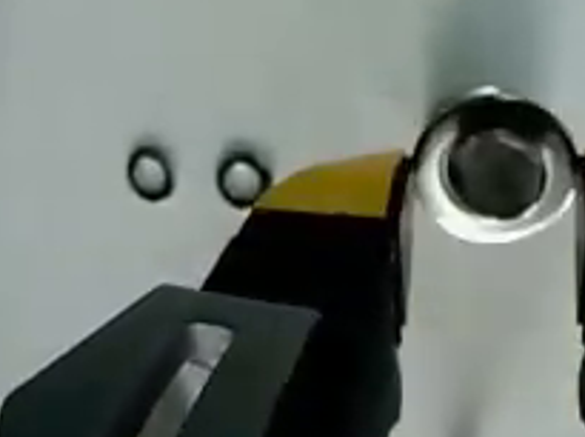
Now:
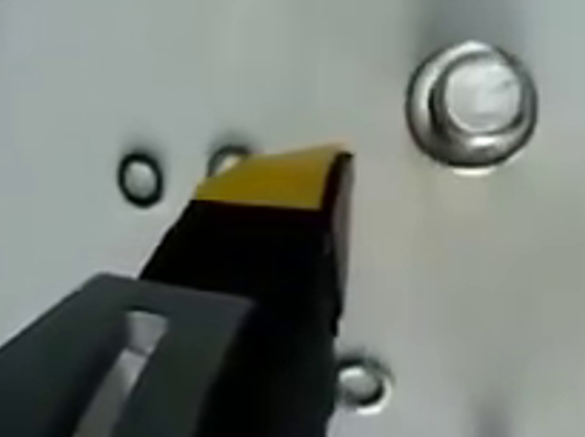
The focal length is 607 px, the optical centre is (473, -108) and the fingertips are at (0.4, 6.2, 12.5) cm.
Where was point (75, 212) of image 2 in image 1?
[85, 205]
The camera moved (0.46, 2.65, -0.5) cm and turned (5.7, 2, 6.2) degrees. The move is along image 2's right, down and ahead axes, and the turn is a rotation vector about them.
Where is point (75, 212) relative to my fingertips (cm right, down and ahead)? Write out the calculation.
Same point in image 1: (85, 205)
Lens distortion: too large to triangulate
Depth ≈ 15.0 cm
Right of the camera ≈ -13.4 cm
Down from the camera ≈ 10.8 cm
From the fingertips = (right, down, depth) - fingertips = (-13.4, 10.8, 15.0) - (0.4, 6.2, 12.5) = (-13.8, 4.6, 2.5) cm
If I closed now, would that point be between the fingertips? no
